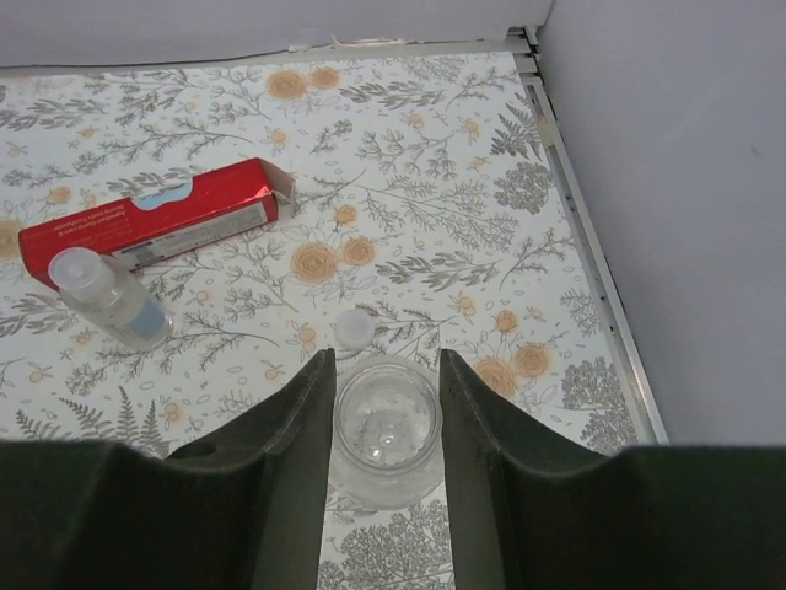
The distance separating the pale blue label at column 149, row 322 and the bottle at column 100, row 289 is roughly 61 millimeters.
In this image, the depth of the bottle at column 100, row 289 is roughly 289 millimeters.
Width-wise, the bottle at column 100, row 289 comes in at 40 millimeters.
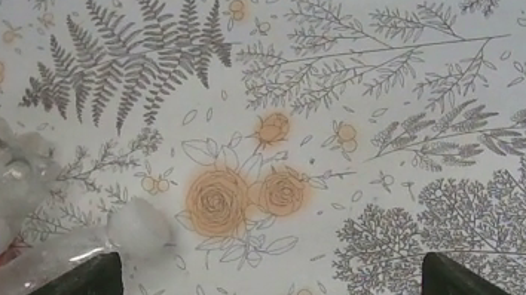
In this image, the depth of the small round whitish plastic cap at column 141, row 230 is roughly 359 millimeters.
